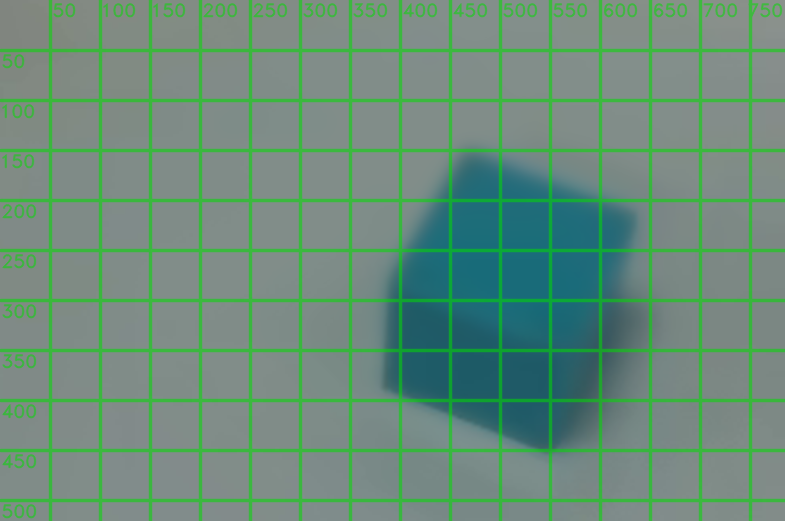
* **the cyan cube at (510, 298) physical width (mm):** 54
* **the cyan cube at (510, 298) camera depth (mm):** 386
